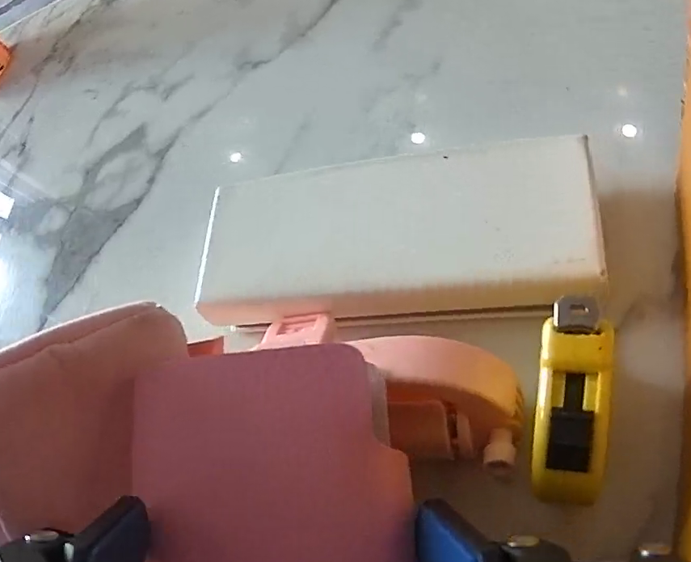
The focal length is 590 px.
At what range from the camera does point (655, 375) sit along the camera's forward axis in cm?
18.9

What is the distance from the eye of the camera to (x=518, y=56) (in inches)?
10.60

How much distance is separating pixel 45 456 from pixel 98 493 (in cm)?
1.7

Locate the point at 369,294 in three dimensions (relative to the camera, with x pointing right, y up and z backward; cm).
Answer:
(0.9, -0.5, -21.3)

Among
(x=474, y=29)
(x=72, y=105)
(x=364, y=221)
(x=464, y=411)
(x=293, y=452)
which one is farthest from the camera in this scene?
(x=72, y=105)

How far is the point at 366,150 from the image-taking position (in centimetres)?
27.9

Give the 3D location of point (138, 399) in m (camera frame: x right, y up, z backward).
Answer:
(-0.052, -0.029, -0.142)

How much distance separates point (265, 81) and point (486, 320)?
19.6 cm

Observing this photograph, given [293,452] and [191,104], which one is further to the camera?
[191,104]

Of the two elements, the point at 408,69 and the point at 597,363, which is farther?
the point at 408,69

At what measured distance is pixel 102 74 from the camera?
1.324 ft

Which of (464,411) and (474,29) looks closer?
(464,411)

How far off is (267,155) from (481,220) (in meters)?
0.133

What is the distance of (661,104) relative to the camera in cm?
23.1

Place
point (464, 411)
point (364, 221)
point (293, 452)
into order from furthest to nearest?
point (364, 221), point (464, 411), point (293, 452)

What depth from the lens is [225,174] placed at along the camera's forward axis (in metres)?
0.308

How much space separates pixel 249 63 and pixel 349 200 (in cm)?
15.4

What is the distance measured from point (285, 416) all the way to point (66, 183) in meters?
0.307

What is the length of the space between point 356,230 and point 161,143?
171 mm

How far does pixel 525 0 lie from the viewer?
0.923 feet

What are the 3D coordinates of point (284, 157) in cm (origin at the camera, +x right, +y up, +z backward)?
(-3.0, 6.2, -29.7)

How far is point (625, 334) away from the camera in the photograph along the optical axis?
0.651 feet

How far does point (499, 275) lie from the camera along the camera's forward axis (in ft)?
0.651
